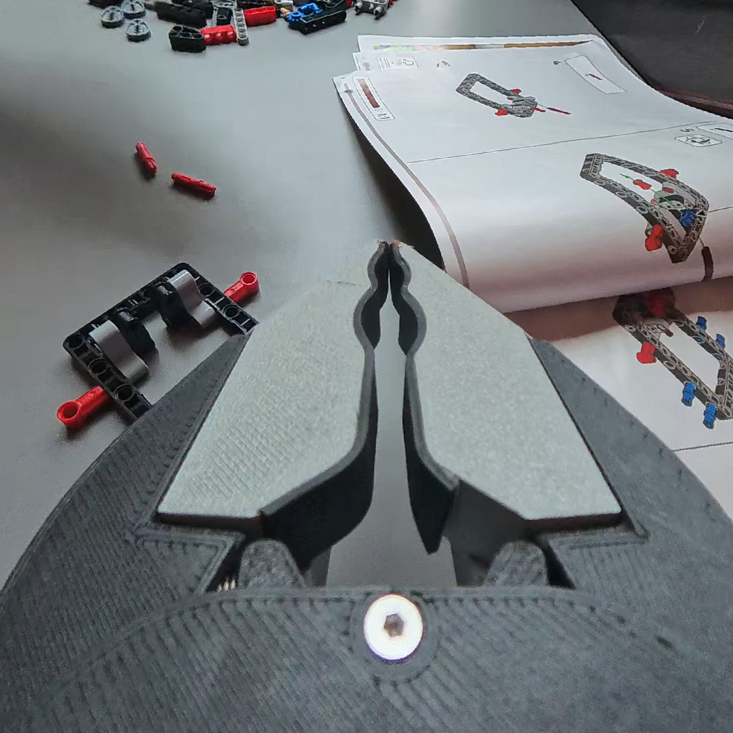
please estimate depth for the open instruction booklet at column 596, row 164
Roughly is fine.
20 centimeters
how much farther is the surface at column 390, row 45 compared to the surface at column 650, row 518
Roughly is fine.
25 centimeters
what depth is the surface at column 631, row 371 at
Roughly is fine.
19 centimeters
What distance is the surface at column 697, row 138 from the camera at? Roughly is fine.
22 centimeters
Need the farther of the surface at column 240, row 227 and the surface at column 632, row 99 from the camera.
the surface at column 632, row 99
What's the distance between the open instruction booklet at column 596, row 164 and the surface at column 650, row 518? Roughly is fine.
19 centimeters
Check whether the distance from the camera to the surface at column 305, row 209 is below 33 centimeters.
yep
